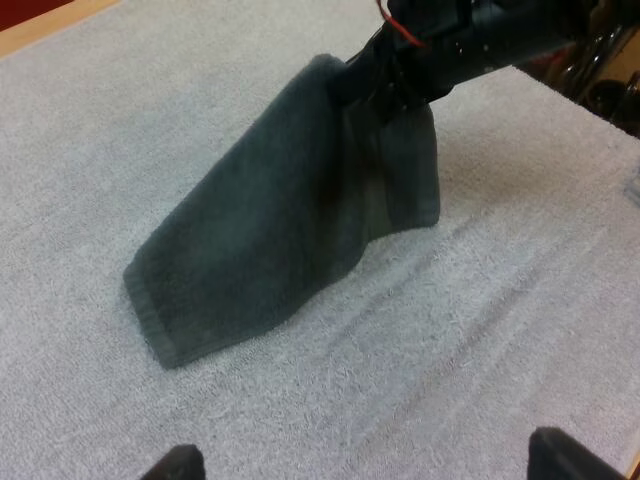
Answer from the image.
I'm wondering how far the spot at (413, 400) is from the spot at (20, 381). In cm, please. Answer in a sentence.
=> The spot at (20, 381) and the spot at (413, 400) are 27.6 cm apart.
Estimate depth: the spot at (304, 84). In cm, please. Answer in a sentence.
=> In camera coordinates, the spot at (304, 84) has a depth of 42.0 cm.
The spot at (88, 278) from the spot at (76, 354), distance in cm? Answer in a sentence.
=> The direct distance between the spot at (88, 278) and the spot at (76, 354) works out to 6.2 cm.
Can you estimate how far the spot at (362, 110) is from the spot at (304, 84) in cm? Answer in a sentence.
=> The spot at (304, 84) and the spot at (362, 110) are 4.4 cm apart.
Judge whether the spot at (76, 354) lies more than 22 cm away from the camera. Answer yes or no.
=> Yes
